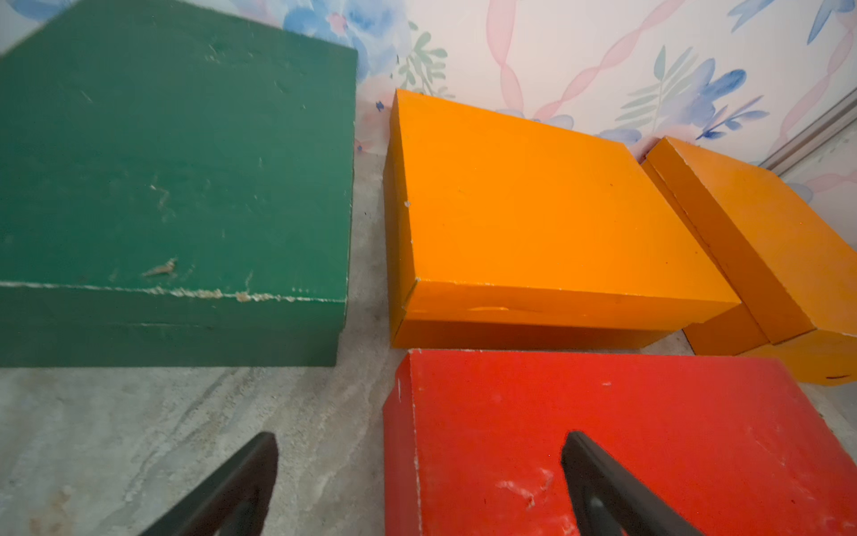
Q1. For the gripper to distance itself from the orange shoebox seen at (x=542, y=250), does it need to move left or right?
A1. left

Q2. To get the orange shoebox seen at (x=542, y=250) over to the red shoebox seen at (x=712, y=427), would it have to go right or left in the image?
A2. right

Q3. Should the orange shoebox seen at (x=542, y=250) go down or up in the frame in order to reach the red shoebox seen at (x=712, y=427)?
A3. down

